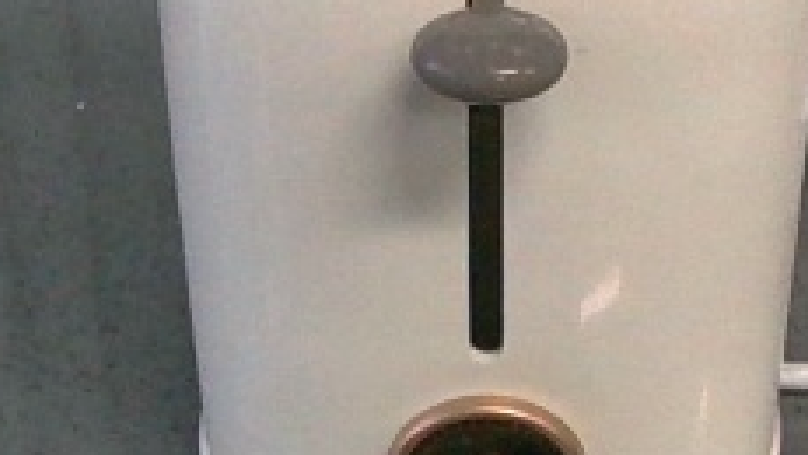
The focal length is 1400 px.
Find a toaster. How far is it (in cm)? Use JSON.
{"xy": [487, 36], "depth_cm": 21.1}
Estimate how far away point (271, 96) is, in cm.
24.1
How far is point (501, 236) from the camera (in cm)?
24.6
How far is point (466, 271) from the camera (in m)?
0.249
